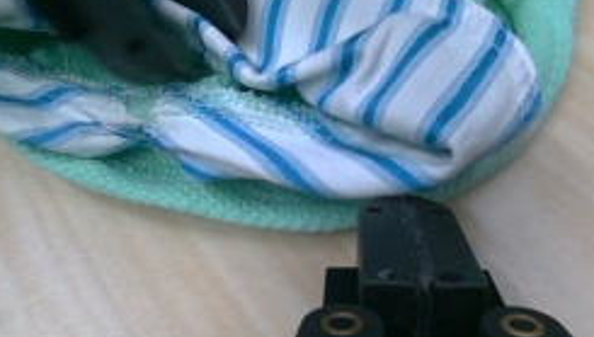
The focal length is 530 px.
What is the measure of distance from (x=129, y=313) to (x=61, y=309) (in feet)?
0.056

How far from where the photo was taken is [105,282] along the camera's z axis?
13.2 centimetres

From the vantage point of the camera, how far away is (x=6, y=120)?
0.140m

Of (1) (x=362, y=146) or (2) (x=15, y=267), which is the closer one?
(1) (x=362, y=146)

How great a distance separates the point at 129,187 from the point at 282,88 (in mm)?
47

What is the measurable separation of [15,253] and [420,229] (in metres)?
0.107

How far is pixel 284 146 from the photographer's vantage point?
113 mm

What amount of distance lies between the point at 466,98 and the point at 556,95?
0.061 metres

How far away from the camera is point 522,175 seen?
13.1cm

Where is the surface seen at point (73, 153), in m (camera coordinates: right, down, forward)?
(-0.056, -0.003, 0.140)

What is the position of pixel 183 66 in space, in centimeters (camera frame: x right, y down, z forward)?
(-2.7, -2.4, 13.3)

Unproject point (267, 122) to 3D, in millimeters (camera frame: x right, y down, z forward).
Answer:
(-7, -11, 129)

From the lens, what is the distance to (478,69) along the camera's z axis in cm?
9.7

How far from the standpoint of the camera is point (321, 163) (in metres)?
0.100

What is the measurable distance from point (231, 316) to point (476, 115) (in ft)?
0.236

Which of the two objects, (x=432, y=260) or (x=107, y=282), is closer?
(x=432, y=260)

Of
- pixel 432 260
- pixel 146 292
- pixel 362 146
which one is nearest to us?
pixel 432 260

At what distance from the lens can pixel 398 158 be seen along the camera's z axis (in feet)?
0.323

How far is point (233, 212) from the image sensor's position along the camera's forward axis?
0.133 metres

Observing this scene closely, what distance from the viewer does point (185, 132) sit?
127 mm

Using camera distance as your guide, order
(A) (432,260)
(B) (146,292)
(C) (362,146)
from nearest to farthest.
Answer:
(A) (432,260) → (C) (362,146) → (B) (146,292)

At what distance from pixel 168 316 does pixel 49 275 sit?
3.3 centimetres

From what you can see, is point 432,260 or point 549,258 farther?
point 549,258
